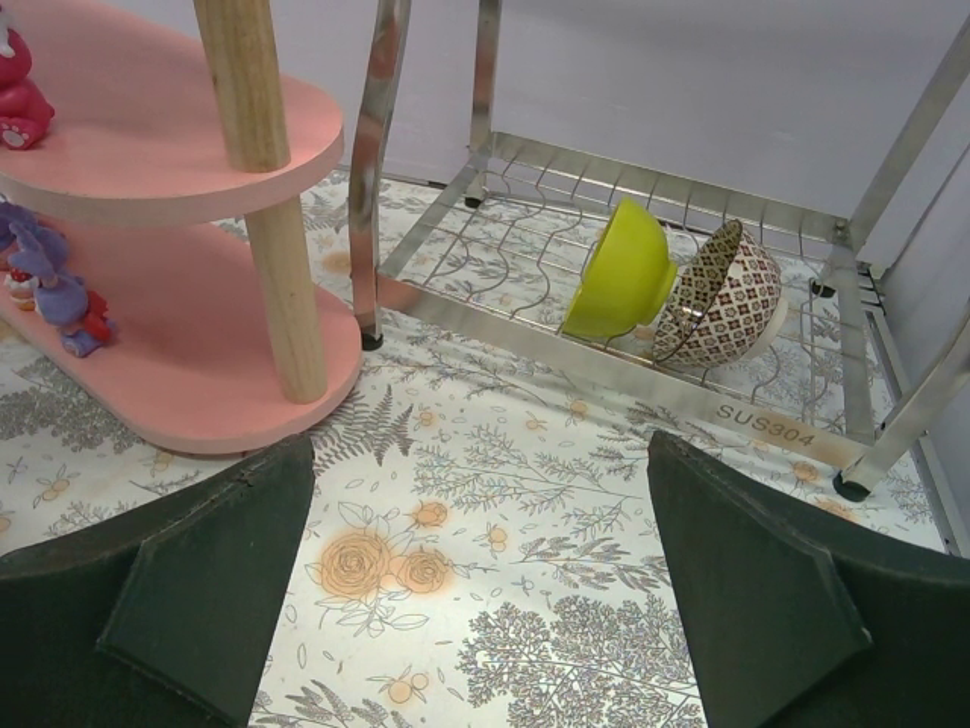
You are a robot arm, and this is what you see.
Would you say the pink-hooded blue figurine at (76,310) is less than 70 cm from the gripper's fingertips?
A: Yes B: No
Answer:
A
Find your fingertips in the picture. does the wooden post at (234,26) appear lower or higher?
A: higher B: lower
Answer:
A
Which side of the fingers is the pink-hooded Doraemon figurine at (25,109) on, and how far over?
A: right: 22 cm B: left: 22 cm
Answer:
B
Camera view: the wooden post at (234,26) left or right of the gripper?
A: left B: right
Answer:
A
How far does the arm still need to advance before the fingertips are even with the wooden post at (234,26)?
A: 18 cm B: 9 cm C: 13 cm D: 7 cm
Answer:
A
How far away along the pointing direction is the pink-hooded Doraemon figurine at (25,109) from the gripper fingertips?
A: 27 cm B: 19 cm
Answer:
B
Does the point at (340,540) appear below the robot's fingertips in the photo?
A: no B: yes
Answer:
B
